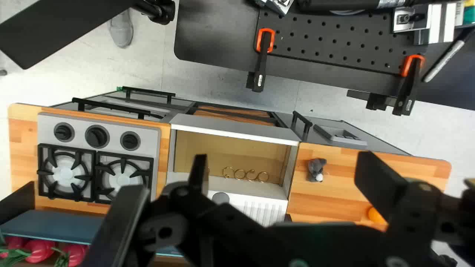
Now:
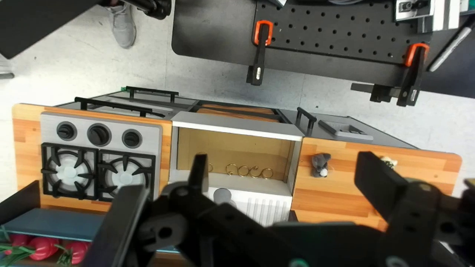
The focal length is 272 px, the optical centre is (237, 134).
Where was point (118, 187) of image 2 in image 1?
[115, 189]
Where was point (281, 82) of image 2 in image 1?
[277, 85]
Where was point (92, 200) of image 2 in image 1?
[88, 202]
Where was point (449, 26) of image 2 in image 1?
[445, 39]
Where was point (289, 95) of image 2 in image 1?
[285, 98]
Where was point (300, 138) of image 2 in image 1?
[296, 143]
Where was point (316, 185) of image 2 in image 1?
[312, 189]
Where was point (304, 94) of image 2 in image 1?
[300, 98]
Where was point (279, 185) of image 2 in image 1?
[275, 189]
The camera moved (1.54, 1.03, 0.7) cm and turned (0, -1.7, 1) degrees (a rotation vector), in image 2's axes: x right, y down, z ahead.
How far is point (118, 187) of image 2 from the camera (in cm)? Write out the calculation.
In image 1: (115, 189)
Lens distortion: small
Corrected for the turn = (115, 189) rotated by (0, 1.7, -1) degrees = (126, 190)
Disparity in x = 126 − 118 = 8 px, too small to triangulate
Depth by eye ≈ 69.6 cm
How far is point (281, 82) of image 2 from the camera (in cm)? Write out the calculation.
In image 1: (277, 85)
Lens distortion: small
Corrected for the turn = (277, 85) rotated by (0, 1.7, -1) degrees = (284, 84)
Disparity in x = 284 − 281 = 3 px, too small to triangulate
Depth by eye ≈ 123.7 cm
